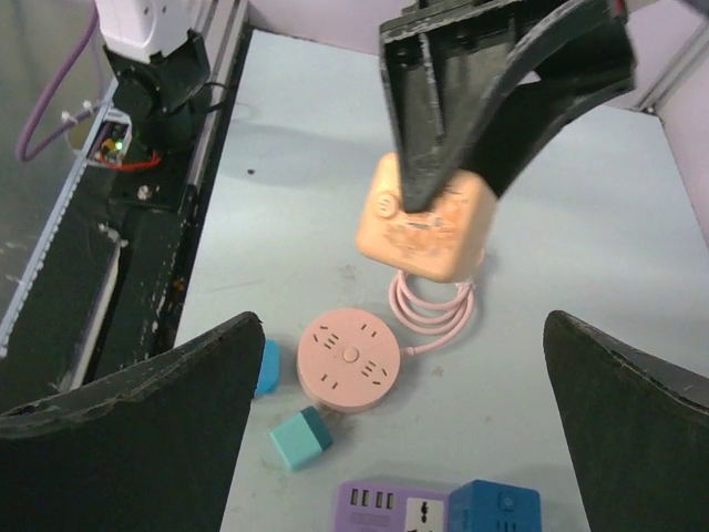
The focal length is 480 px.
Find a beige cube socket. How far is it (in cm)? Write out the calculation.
Position in the image: (429, 243)
Opposite edges: (367, 201), (487, 237)
Size in the image = √((487 − 367)² + (237 − 201)²) = 125 px
Real size ≈ 6.4 cm
Depth = focal length × real size ÷ size in the image = 480 × 6.4 ÷ 125 = 24.6 cm
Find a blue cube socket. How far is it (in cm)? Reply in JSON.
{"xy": [491, 507], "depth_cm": 37.1}
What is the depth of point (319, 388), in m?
0.445
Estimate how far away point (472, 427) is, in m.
0.492
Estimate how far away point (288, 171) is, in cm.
59.5
